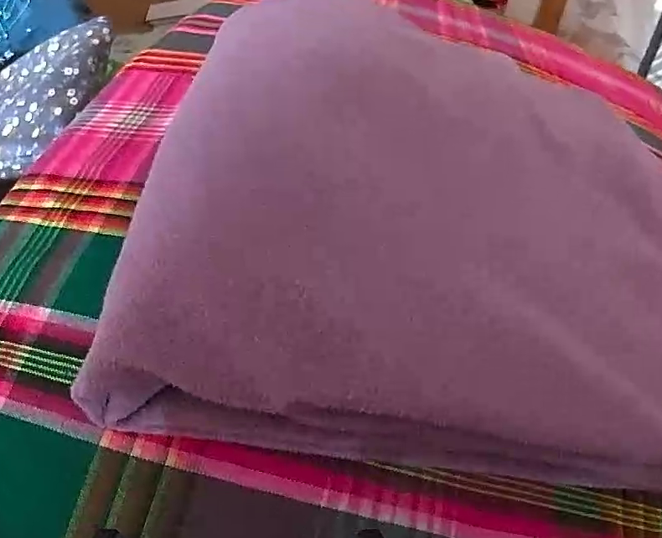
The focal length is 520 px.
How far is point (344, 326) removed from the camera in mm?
124

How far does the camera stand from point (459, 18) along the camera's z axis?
1.445ft

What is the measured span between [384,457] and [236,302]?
0.06 metres

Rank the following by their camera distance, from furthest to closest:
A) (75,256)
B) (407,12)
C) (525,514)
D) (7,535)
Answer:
(407,12), (75,256), (525,514), (7,535)

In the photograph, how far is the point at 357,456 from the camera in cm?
13.5

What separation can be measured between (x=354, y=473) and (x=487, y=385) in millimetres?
44

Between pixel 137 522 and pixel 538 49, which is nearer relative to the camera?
pixel 137 522

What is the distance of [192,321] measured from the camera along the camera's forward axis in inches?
4.62

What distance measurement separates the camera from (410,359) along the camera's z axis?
0.408 ft

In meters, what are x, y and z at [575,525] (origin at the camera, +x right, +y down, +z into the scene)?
(0.081, 0.074, 0.135)

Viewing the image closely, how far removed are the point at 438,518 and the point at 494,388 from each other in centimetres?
4.0

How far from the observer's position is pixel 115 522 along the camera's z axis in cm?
11.3

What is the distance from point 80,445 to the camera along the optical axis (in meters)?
0.13

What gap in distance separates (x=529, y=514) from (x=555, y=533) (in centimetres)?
1.2

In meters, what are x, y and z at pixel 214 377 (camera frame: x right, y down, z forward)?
(-0.027, 0.025, 0.116)

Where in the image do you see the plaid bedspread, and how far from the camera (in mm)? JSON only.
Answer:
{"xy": [12, 435], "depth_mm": 124}

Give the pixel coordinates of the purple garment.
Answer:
(405, 234)

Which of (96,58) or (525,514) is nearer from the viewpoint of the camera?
(525,514)

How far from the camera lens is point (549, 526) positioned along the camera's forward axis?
0.437ft
